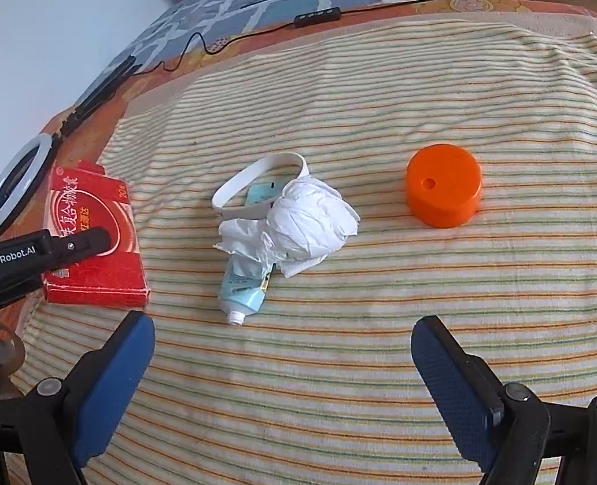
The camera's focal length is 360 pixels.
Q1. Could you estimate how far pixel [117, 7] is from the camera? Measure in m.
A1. ~0.888 m

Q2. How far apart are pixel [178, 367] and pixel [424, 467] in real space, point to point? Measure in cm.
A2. ~15.4 cm

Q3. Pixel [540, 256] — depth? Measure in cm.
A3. ~16.6 cm

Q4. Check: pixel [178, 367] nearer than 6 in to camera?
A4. nope

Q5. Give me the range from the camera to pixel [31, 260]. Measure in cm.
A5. ~15.7 cm

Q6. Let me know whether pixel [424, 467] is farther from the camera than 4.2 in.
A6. yep

